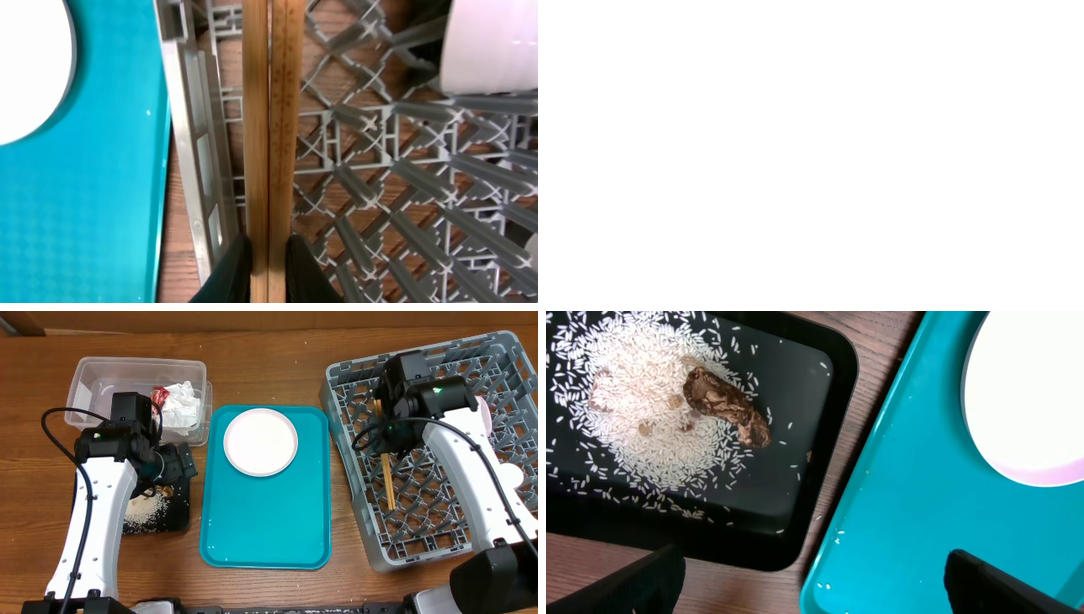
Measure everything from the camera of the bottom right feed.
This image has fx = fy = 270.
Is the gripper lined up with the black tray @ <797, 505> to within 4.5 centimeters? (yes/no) no
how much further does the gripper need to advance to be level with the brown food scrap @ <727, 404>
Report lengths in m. Approx. 0.118 meters.
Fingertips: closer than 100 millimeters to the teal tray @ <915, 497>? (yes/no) no
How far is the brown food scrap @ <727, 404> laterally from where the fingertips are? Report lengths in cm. Approximately 6.1 centimeters left.
